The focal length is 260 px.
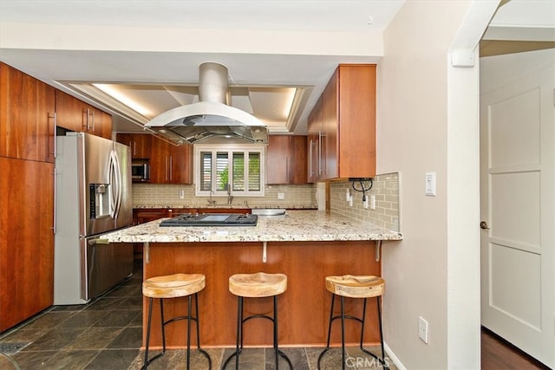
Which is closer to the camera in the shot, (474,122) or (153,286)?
(474,122)

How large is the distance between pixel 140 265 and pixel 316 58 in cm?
418

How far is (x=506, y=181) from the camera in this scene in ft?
6.94

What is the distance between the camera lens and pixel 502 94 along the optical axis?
216cm

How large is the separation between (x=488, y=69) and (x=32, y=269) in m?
4.46

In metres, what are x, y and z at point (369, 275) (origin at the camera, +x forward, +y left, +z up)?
(1.99, -0.71, -0.70)

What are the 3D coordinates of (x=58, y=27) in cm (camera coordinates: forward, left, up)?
(192, 162, 117)

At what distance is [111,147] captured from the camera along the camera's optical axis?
3.19 m

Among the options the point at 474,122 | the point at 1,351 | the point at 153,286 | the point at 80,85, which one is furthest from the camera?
the point at 80,85

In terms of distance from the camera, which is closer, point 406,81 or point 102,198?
point 406,81

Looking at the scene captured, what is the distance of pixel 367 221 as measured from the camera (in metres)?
2.30

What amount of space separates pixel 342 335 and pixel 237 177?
3.95m

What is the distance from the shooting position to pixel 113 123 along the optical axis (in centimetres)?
414

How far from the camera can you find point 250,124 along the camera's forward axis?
6.57 ft

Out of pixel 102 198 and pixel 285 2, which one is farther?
pixel 102 198

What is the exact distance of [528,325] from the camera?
75.4 inches

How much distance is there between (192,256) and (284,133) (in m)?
3.29

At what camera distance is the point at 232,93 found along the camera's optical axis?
318cm

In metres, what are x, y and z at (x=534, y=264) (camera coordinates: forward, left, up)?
(1.90, -1.88, -0.58)

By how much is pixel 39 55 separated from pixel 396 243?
3064mm

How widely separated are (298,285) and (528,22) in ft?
7.25

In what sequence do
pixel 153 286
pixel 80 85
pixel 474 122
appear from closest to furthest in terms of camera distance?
pixel 474 122, pixel 153 286, pixel 80 85

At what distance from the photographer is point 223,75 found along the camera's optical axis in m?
2.19
